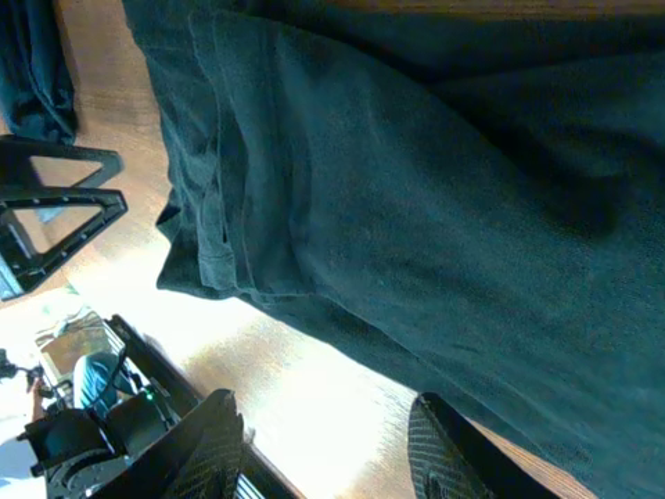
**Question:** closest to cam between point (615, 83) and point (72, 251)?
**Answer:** point (615, 83)

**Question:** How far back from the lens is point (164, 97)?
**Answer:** 30 cm

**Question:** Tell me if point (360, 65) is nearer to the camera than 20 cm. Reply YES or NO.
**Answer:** YES

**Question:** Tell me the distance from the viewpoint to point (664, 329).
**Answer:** 13 cm

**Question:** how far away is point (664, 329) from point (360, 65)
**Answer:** 13 cm

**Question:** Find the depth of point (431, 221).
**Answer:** 16 cm

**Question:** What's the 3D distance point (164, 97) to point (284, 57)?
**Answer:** 15 cm

